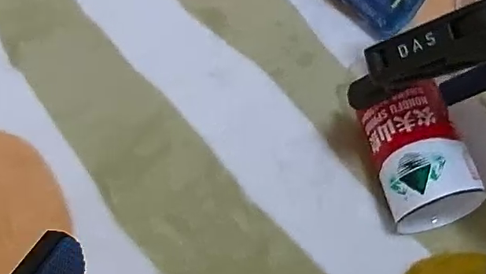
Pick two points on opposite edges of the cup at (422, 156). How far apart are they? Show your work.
Physical span ≈ 5.5 cm
Edges: (377, 172), (464, 143)
Span in the image = sqrt((464 - 377)^2 + (172 - 143)^2) = 92 px
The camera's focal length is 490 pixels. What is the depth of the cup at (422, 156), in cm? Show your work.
Distance from the camera = focal length * physical span / span in the image = 490 * 5.5 / 92 = 29.3 cm
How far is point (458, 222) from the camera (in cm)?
30.5
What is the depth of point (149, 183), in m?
0.268
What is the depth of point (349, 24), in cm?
40.4
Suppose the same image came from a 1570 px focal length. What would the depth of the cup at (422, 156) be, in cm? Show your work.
Distance from the camera = focal length * physical span / span in the image = 1570 * 5.5 / 92 = 93.9 cm
